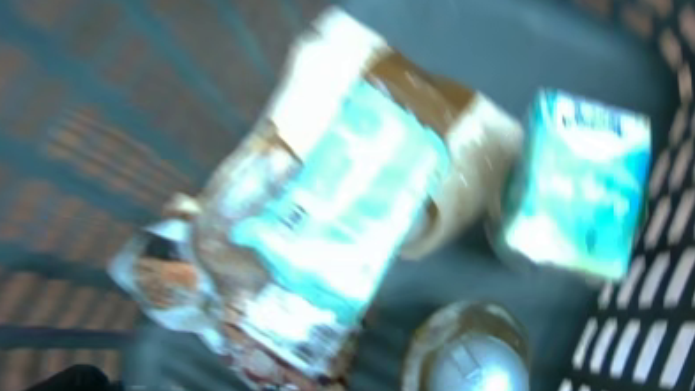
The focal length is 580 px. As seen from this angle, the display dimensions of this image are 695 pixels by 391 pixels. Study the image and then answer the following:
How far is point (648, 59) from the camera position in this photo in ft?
1.17

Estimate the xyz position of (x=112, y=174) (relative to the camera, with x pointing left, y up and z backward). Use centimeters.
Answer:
(10.7, 1.0, -27.2)

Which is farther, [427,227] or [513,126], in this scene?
[513,126]

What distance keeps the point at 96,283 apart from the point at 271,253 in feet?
0.29

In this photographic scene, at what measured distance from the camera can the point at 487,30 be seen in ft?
1.26

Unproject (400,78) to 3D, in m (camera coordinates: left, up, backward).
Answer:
(-0.034, 0.073, -0.360)

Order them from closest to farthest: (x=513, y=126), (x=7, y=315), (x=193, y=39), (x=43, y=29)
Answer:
(x=43, y=29) < (x=7, y=315) < (x=193, y=39) < (x=513, y=126)

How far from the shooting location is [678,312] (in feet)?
0.75

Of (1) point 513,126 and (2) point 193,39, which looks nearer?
(2) point 193,39

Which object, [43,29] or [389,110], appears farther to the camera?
[389,110]

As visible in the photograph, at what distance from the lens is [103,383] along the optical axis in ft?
0.31

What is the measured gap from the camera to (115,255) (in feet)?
0.99

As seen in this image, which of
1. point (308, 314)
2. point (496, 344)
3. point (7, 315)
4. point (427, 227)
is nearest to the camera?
point (496, 344)

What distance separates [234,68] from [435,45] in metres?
0.14

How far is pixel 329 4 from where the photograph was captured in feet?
1.24

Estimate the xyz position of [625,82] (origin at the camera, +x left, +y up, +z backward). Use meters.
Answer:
(-0.184, 0.075, -0.367)

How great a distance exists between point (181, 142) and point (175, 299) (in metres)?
0.09

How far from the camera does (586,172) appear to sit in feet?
0.79

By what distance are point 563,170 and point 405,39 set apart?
18.4 cm

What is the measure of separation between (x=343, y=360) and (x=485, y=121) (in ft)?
0.56

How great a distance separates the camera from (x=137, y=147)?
27.8 cm

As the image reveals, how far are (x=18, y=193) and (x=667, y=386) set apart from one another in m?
0.26

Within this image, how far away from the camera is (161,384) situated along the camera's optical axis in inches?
13.58
